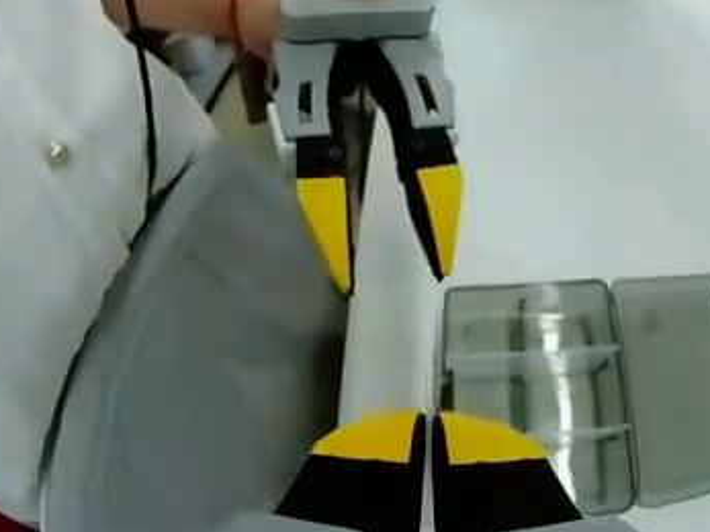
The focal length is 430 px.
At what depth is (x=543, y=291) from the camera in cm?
27.7

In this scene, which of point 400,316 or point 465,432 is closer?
point 465,432

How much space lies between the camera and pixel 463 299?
0.959 feet

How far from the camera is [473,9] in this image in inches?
22.98

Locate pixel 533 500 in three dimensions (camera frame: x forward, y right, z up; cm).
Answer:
(6.7, 3.1, -4.5)

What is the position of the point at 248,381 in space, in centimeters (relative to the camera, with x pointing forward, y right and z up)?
(30.9, -8.1, -8.6)

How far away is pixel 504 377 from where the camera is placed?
293 mm

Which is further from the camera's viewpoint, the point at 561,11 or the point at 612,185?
the point at 561,11

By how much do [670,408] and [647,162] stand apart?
257 mm

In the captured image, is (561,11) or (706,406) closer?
(706,406)

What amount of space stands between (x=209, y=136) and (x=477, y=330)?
0.806 ft

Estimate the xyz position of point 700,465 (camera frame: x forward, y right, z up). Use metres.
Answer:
(0.194, 0.215, -0.142)

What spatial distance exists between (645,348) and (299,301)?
10.43 inches

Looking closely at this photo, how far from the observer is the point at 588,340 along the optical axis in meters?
0.286

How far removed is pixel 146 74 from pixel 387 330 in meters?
0.251

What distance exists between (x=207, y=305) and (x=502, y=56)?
0.467 m

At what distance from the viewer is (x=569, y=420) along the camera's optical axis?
26.2cm

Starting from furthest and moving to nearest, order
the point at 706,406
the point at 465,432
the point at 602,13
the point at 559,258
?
the point at 602,13 > the point at 559,258 > the point at 706,406 > the point at 465,432

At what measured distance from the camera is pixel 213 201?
0.287m

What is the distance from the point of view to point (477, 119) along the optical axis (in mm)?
441

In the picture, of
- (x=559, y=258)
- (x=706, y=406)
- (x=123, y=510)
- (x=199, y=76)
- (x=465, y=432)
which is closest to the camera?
(x=465, y=432)

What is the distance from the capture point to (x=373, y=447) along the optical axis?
0.089 metres

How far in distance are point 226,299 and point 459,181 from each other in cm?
19.4
